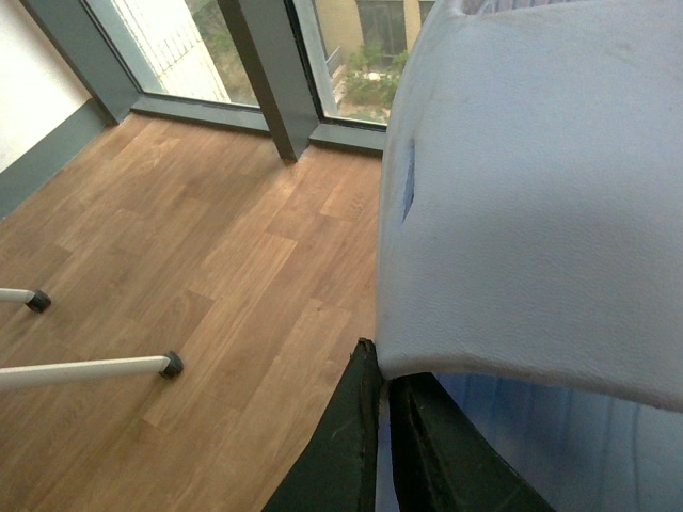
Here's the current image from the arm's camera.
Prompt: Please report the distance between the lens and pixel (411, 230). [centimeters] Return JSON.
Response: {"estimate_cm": 8.3}

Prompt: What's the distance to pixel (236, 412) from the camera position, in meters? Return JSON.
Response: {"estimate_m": 0.791}

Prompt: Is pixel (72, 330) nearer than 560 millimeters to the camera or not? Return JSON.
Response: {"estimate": false}

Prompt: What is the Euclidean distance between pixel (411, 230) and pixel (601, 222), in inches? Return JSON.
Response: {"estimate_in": 1.3}

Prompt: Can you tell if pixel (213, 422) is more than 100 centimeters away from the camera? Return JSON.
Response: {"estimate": false}

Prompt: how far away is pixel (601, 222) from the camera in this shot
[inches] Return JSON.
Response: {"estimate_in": 2.7}

